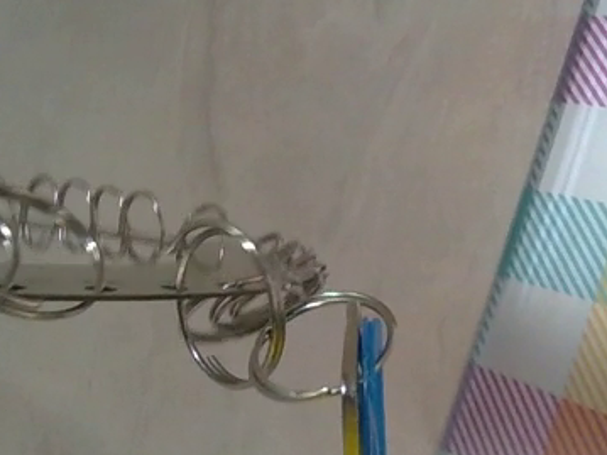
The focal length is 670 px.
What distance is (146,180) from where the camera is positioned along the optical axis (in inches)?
13.22

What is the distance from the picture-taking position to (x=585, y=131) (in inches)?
23.53

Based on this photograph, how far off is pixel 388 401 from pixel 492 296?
0.172 meters

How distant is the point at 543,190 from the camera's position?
24.03 inches

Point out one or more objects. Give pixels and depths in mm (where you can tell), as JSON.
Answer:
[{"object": "keyring", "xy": [320, 350]}, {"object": "keys", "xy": [372, 435], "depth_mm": 76}]

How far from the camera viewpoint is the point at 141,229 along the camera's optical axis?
0.338 metres

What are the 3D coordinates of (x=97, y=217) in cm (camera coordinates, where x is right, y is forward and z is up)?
(-9.6, 32.2, 0.4)

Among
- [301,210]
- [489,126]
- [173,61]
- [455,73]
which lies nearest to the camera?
[173,61]

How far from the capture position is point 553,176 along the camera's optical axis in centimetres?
60.8

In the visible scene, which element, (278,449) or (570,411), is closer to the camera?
(278,449)

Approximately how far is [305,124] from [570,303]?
315 mm

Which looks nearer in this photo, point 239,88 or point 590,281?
point 239,88

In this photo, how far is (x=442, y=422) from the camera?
0.571 metres

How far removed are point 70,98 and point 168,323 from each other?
12.4 cm

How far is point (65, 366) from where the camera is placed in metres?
0.324

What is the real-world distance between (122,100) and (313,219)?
143 millimetres

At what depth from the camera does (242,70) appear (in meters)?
0.361

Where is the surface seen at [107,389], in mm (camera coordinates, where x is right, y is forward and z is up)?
(-99, 342, -83)
